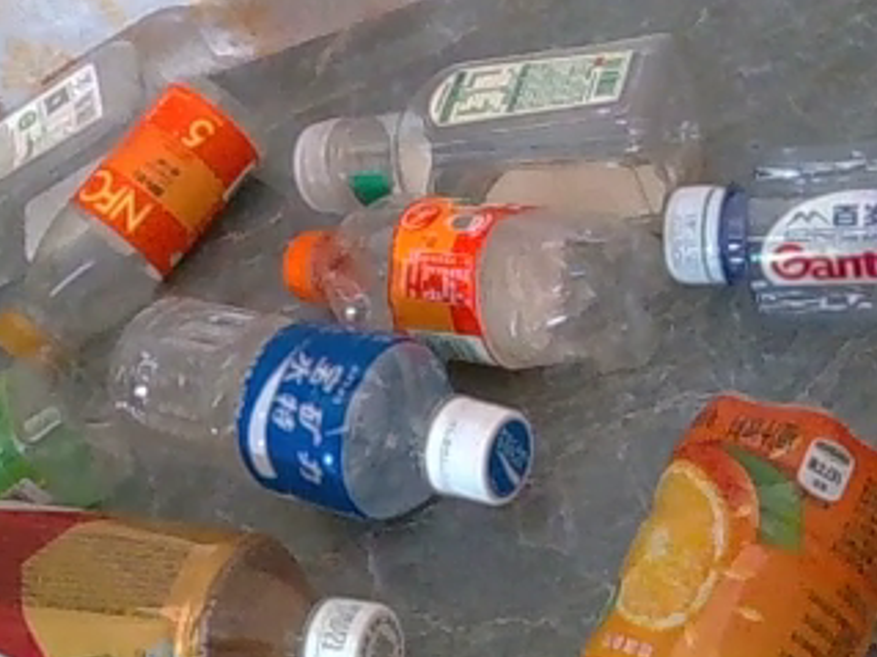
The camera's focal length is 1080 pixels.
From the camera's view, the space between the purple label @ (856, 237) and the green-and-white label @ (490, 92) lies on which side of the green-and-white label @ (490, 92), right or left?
Right.
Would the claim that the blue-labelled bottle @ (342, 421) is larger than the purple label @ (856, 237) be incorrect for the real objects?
No.
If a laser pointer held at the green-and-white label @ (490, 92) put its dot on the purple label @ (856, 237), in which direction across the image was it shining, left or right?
Right.
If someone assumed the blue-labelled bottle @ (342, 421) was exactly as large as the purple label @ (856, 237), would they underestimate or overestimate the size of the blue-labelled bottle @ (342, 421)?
Underestimate.
